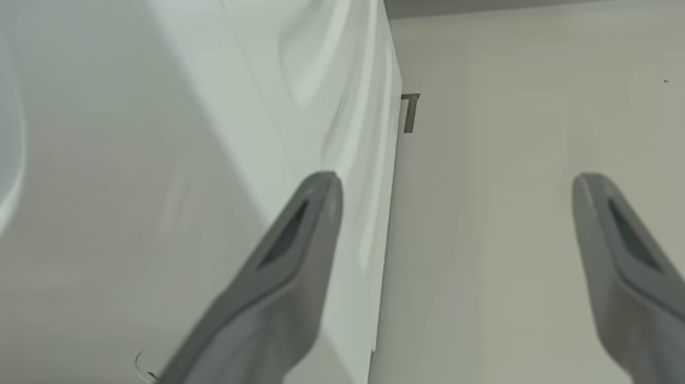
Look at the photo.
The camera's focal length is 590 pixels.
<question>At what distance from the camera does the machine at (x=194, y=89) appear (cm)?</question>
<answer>~27.3 cm.</answer>
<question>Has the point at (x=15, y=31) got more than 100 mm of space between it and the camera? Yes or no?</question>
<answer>Yes.</answer>
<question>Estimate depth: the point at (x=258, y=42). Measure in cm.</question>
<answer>~33.7 cm.</answer>
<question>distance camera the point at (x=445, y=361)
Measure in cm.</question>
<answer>~50.3 cm.</answer>
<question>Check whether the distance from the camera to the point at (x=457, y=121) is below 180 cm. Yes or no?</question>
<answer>Yes.</answer>
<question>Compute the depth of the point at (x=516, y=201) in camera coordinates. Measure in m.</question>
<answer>~0.609 m.</answer>
